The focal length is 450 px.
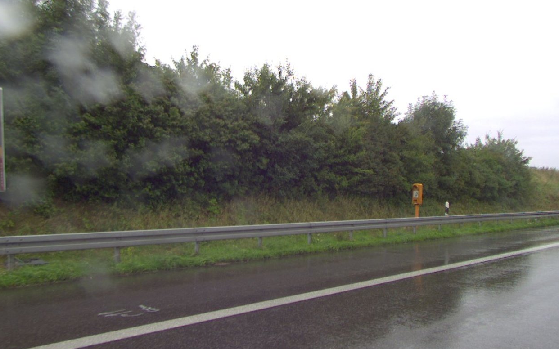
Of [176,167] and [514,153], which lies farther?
[514,153]

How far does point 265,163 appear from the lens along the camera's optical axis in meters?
18.0

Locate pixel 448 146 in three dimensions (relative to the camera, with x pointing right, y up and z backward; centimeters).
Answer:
(989, 157, -2736)

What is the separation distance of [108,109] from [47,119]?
166 cm

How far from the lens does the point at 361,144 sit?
2155 centimetres

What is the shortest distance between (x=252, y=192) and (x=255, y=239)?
525 centimetres

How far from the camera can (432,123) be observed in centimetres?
2738

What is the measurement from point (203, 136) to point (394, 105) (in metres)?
12.8

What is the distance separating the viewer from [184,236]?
1000 cm

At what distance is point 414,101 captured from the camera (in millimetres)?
29390

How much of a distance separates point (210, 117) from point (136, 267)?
25.5 feet

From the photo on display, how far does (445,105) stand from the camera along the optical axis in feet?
92.6

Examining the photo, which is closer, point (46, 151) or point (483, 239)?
point (46, 151)

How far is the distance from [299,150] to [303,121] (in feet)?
4.00

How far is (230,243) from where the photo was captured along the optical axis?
13.7 metres

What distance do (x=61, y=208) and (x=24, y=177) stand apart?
1261 millimetres

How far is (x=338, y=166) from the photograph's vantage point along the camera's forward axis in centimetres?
2128

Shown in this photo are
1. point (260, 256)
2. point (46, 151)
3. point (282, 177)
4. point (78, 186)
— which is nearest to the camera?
point (260, 256)

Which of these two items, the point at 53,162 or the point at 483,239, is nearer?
the point at 53,162

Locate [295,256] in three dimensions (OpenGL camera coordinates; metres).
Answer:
(0.42, -2.11, -11.92)

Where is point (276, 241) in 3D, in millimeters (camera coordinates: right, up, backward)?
(-110, -1804, -12418)

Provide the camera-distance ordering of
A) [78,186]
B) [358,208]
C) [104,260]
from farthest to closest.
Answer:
[358,208] → [78,186] → [104,260]

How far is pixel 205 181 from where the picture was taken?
16.6m
